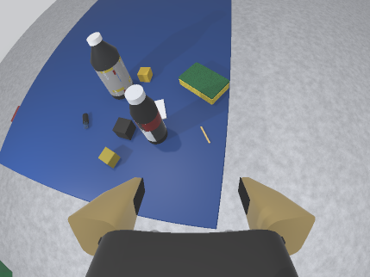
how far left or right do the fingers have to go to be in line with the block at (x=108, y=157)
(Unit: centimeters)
Probably 16.4 cm to the left.
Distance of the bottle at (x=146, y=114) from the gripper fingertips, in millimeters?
About 184 mm straight-line.
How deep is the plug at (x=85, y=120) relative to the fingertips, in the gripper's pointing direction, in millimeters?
Approx. 287 mm.
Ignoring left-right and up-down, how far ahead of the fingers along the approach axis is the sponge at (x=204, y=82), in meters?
Roughly 0.310 m ahead of the tips.
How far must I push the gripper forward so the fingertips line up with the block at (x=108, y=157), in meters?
Close to 0.198 m.
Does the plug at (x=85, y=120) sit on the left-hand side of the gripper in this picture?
Yep
